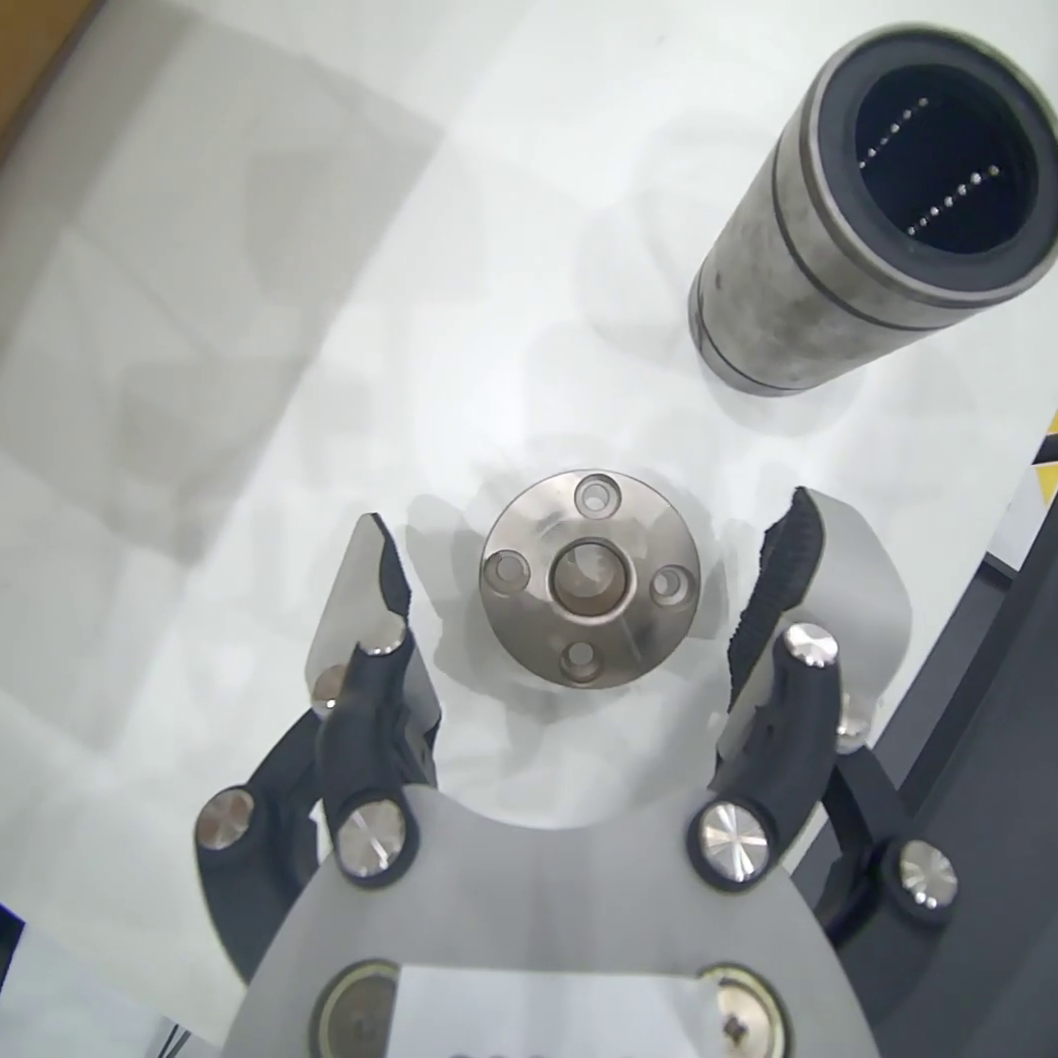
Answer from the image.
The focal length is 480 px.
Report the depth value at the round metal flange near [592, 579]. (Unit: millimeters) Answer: about 114mm
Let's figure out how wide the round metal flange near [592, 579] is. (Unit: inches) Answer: about 2.0in
